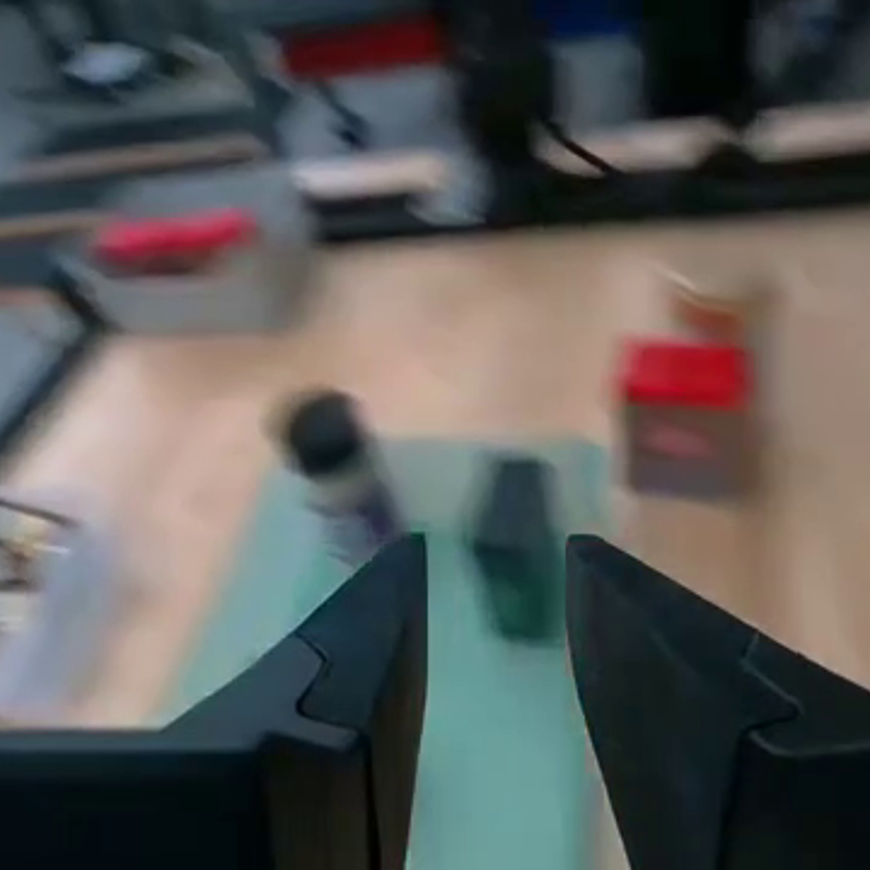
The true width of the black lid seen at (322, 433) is four centimetres.
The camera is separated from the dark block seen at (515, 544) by thirty-five centimetres.
